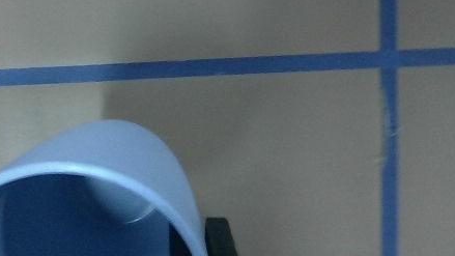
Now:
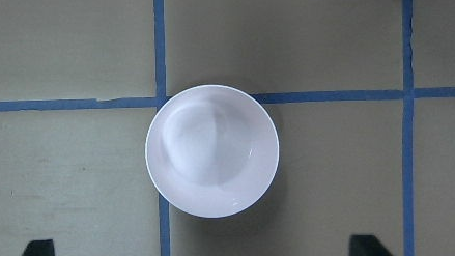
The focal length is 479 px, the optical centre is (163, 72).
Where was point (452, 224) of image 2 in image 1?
out of view
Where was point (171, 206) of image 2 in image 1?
out of view
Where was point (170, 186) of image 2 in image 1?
out of view
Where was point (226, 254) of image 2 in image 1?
out of view
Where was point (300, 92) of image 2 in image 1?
out of view
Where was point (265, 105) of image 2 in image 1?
out of view
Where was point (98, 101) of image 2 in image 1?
out of view
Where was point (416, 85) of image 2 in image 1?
out of view
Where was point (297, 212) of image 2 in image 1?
out of view
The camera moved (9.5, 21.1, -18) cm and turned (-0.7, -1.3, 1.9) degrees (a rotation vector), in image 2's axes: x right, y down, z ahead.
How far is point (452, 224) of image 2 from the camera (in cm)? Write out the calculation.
Match in image 1: out of view, so can't triangulate
Depth by eye ≈ 47.0 cm
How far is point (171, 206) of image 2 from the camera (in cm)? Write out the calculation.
Match in image 1: out of view, so can't triangulate
Depth by eye ≈ 47.7 cm
